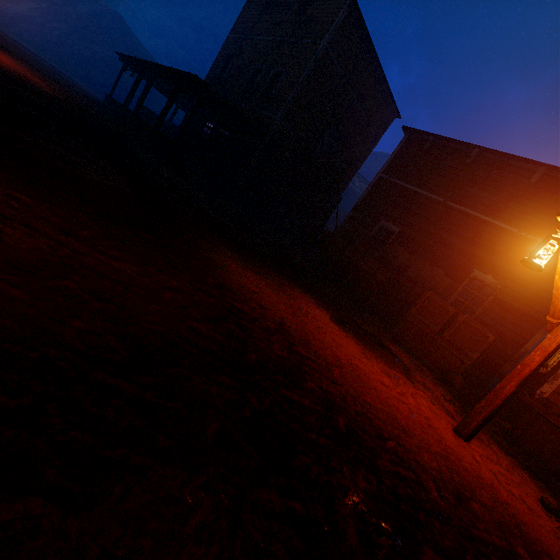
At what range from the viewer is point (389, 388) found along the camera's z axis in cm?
431

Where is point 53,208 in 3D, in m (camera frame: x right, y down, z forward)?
(-2.21, -0.70, 2.74)

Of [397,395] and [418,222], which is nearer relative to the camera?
[397,395]

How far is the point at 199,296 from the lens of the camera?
3016 mm

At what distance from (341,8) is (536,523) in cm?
1888

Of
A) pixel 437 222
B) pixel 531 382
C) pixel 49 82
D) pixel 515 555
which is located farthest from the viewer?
pixel 49 82

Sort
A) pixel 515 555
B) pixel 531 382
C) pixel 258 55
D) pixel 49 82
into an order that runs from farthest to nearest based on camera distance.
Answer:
pixel 258 55 → pixel 49 82 → pixel 531 382 → pixel 515 555

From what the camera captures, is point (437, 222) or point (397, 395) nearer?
point (397, 395)

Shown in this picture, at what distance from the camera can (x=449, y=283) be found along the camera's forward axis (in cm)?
991

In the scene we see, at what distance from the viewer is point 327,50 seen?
548 inches

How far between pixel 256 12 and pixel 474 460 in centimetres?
2463

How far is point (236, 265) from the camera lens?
5.04 m

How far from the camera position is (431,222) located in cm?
1074

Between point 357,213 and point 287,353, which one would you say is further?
point 357,213

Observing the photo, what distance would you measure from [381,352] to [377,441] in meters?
3.72

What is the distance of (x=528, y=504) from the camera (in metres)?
3.61

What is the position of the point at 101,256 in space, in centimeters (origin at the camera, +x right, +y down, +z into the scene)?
(-159, -21, 250)

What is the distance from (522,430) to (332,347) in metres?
5.24

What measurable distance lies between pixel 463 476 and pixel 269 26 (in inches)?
875

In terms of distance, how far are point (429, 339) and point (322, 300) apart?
353 centimetres

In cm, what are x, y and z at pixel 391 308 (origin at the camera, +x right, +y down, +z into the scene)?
(439, 112, 1102)

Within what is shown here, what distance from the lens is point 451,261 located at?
1003cm

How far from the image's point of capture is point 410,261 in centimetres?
1085
